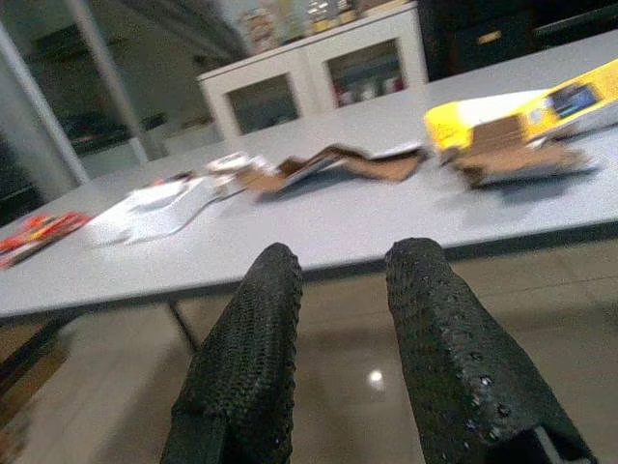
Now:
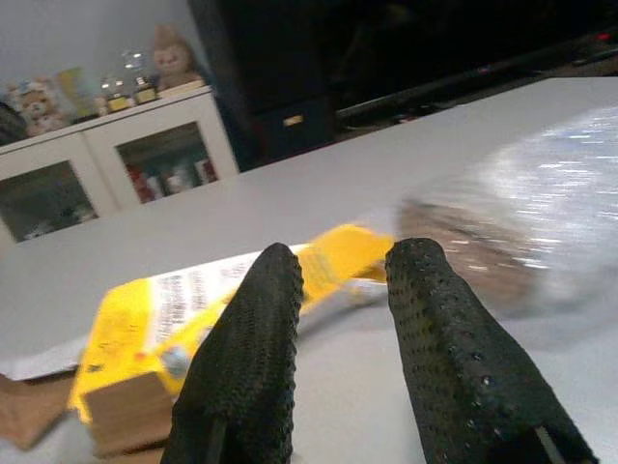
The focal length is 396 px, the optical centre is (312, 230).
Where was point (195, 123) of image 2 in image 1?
[394, 39]
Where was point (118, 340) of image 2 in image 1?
[444, 131]
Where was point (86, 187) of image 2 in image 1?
[298, 95]
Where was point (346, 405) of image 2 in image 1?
out of view
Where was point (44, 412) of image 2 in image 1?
[395, 171]
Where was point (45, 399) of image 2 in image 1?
[392, 167]
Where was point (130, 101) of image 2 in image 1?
[333, 23]
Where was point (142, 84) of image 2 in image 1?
[343, 7]
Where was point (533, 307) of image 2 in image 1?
out of view
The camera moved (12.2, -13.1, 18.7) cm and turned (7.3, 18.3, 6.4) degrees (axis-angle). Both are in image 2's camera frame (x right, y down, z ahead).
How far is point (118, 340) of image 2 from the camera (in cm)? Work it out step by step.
In image 1: (444, 131)
Lens distortion: small
Corrected for the turn = (444, 131) rotated by (-7.3, -18.3, -6.4) degrees = (303, 181)
Parallax in x = 303 - 118 = 185 px
Pixels from centre = 303 - 312 = -9 px
Depth = (focal length * move right - pixels from centre * move ahead) / parallax = (396 * 12.2 - (-9) * 18.7) / 185 = (4831.2 - (-168.3)) / 185 = 4999.5 / 185 = 27.0 cm
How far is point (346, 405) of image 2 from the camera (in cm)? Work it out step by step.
In image 1: out of view, so can't triangulate
Estimated depth: about 20.7 cm
